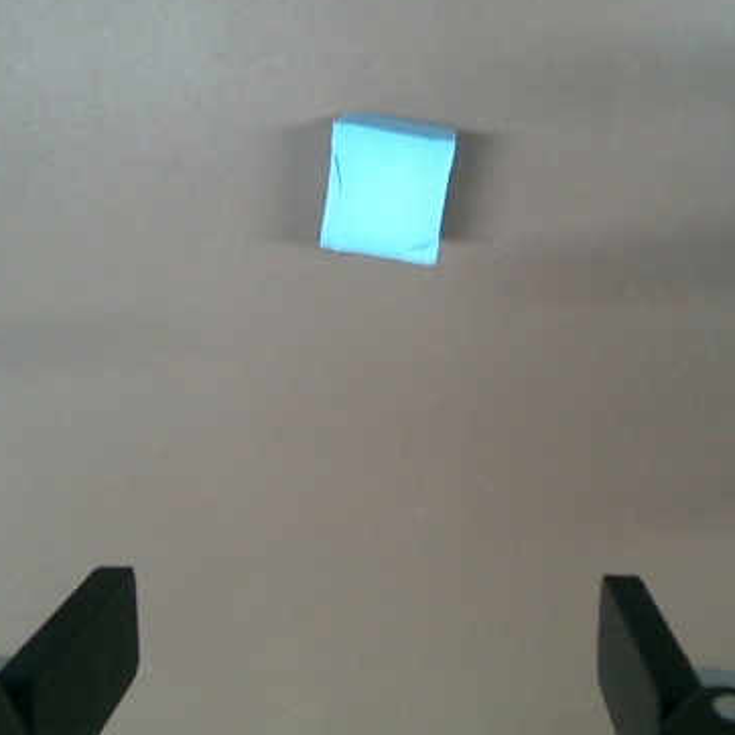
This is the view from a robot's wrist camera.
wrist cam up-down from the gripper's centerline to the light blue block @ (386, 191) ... 0.105 meters up
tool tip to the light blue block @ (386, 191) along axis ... 0.226 meters
